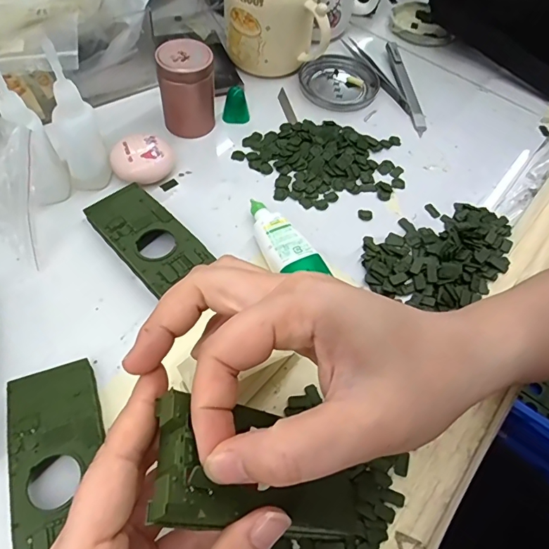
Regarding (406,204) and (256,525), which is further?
(406,204)

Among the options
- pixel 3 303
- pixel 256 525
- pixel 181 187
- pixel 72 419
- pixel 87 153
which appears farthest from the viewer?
pixel 181 187

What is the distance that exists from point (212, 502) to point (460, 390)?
9.8 cm

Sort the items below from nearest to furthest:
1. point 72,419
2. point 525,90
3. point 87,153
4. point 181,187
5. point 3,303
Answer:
point 72,419 < point 3,303 < point 87,153 < point 181,187 < point 525,90

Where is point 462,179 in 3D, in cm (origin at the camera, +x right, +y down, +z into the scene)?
(16.7, -8.4, 39.0)

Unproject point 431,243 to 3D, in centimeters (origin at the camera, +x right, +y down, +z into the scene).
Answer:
(12.2, -2.4, 34.0)

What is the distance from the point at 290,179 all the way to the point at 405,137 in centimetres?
12.5

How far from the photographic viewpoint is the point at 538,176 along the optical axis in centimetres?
39.2

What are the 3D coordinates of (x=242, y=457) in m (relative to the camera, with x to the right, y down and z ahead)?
(-0.011, 0.062, 0.149)

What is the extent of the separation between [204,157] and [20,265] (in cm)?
16.6

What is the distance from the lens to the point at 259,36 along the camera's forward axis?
39.7 centimetres

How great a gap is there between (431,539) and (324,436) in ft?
0.484

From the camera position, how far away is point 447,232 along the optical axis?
1.131ft

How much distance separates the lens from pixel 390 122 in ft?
1.373

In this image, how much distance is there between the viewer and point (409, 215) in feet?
1.169

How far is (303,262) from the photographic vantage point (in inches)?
11.73

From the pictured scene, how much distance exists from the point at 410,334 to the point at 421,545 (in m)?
0.147

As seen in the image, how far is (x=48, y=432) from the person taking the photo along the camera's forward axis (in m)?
0.236

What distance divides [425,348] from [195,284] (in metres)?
0.094

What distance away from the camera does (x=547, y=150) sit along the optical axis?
0.413 meters

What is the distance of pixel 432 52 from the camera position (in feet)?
1.591

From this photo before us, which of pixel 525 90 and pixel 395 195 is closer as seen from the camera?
pixel 395 195
